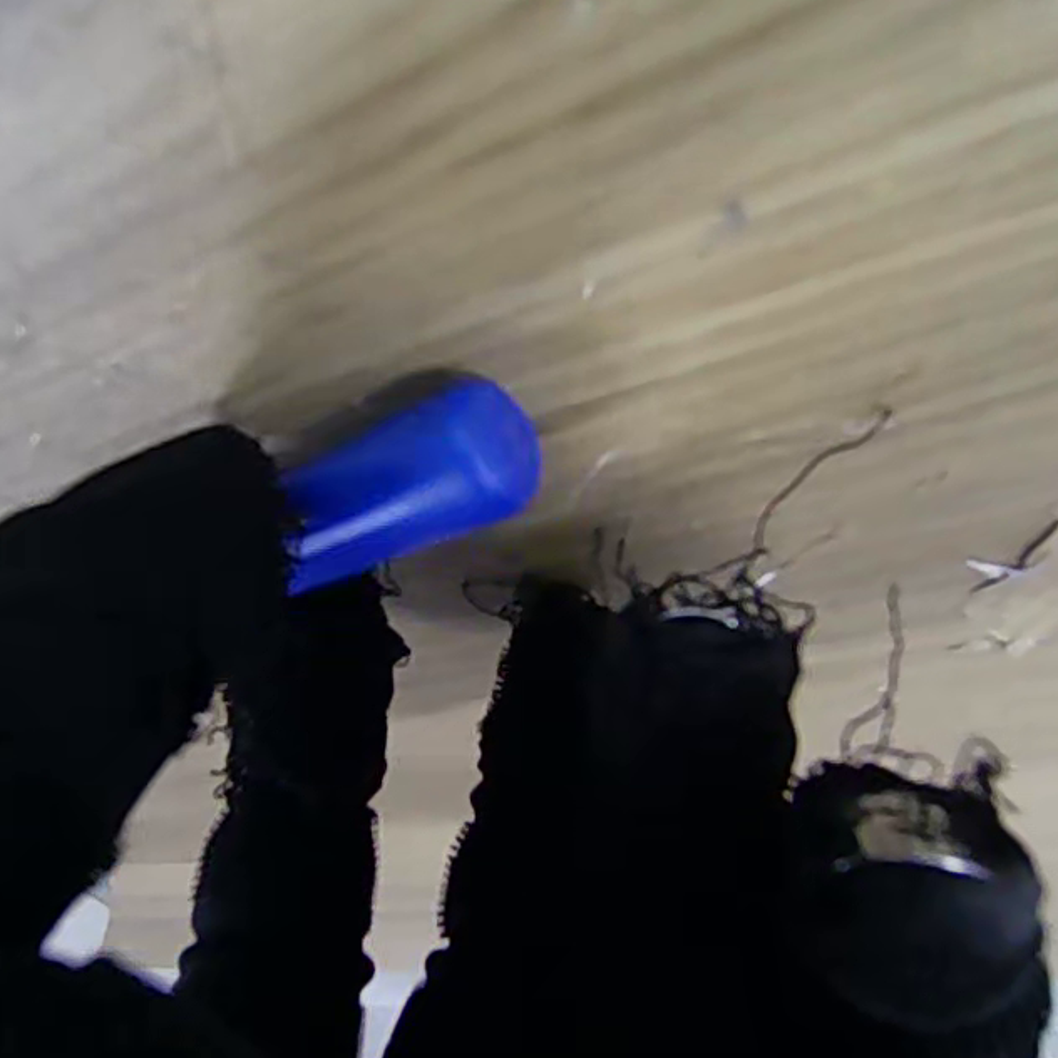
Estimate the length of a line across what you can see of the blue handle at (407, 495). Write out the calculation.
Physical size: about 1.4 cm
Edges: (380, 422), (426, 545)
Size in the image = sqrt((426 - 380)^2 + (545 - 422)^2) = 131 px
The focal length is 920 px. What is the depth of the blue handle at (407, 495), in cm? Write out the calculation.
Depth = focal length * physical size / size in the image = 920 * 1.4 / 131 = 9.8 cm
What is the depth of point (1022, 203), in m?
0.072
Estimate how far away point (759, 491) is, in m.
0.107
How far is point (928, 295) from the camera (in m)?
0.081
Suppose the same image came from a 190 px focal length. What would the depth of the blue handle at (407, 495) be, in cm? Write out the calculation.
Depth = focal length * physical size / size in the image = 190 * 1.4 / 131 = 2.0 cm
